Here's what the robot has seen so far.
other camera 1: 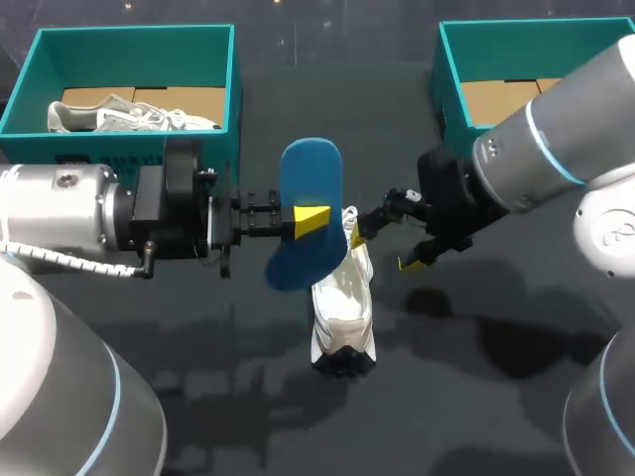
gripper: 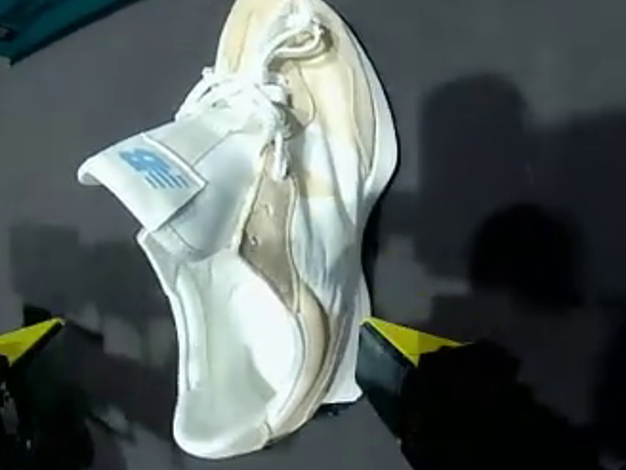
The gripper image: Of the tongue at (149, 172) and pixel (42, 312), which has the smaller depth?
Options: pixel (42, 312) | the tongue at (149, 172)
the tongue at (149, 172)
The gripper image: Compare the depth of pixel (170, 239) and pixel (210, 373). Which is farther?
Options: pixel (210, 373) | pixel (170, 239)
pixel (210, 373)
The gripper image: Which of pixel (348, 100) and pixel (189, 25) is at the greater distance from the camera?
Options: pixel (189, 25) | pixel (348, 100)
pixel (189, 25)
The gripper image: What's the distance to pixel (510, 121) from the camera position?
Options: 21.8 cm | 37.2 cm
21.8 cm
